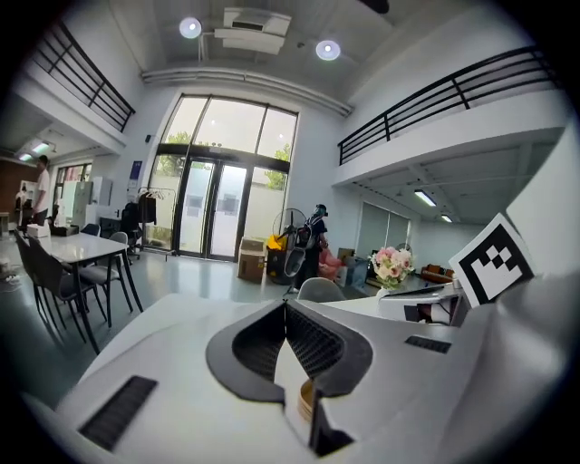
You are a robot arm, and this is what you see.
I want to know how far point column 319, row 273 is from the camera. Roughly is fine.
~2.4 m.
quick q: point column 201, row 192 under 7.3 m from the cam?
Yes.
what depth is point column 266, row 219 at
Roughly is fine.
~3.4 m.
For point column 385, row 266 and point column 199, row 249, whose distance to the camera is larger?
Point column 199, row 249.
